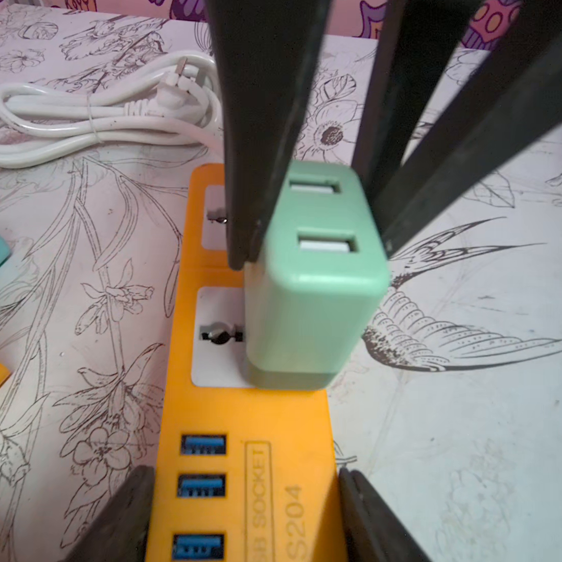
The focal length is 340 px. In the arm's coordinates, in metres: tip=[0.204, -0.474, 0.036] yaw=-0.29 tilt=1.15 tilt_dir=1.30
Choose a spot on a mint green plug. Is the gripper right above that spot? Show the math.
Mint green plug: at (318, 279)
Spot straight below the gripper: (249, 487)
Error right in the image ≈ 0.017 m
Error up in the image ≈ 0.025 m
Image right, in the arm's axes = (cos(yaw), sin(yaw)) = (cos(-0.29), sin(-0.29)) = (0.958, -0.286)
Image up, in the arm's axes = (-sin(yaw), cos(yaw)) = (0.286, 0.958)
Move = error right × image right + error up × image up = 0.017 × (0.958, -0.286) + 0.025 × (0.286, 0.958) = (0.023, 0.019) m
Goal = tip + move = (0.204, -0.474) + (0.023, 0.019) = (0.227, -0.455) m
Distance to move = √(0.023² + 0.019²) = 0.030 m
Lined up (within 0.02 m)? 0.030 ≥ 0.02, so no
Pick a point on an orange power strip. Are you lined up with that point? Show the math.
Orange power strip: at (246, 528)
Spot straight below the gripper: (249, 487)
Error right in the image ≈ 0.000 m
Error up in the image ≈ -0.010 m
Image right, in the arm's axes = (cos(yaw), sin(yaw)) = (cos(-0.29), sin(-0.29)) = (0.958, -0.286)
Image up, in the arm's axes = (-sin(yaw), cos(yaw)) = (0.286, 0.958)
Move = error right × image right + error up × image up = 0.000 × (0.958, -0.286) + (-0.010) × (0.286, 0.958) = (-0.003, -0.010) m
Goal = tip + move = (0.204, -0.474) + (-0.003, -0.010) = (0.201, -0.484) m
Distance to move = √((-0.003)² + (-0.010)²) = 0.010 m
Lined up (within 0.02 m)? 0.010 < 0.02, so yes
